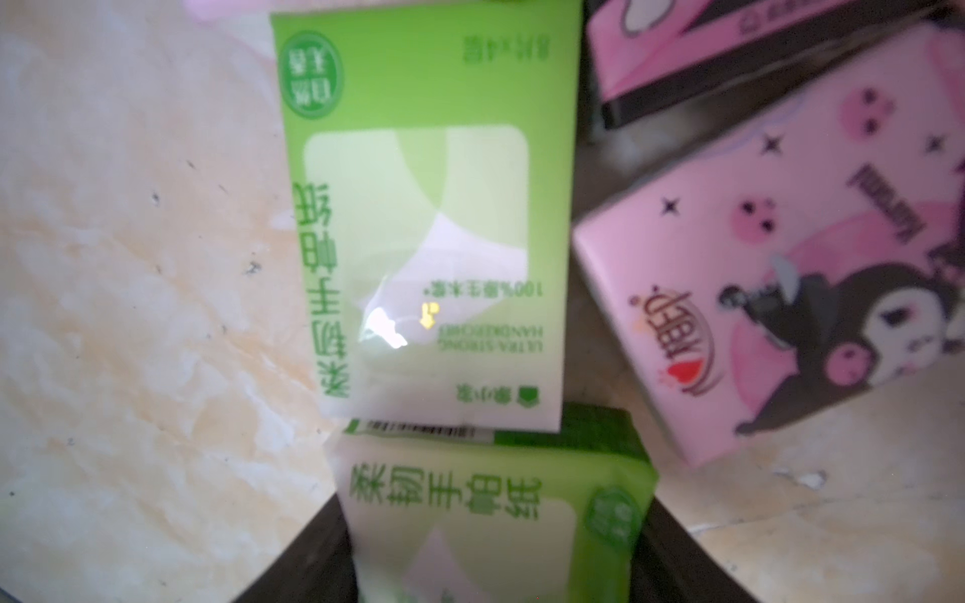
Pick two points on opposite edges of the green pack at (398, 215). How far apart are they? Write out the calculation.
Physical size: about 5.0 cm
Edge pixels: (294, 215), (569, 215)
Size in the image = 569 - 294 = 275 px
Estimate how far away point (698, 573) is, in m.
0.062
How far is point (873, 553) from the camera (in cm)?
9.7
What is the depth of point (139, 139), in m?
0.087
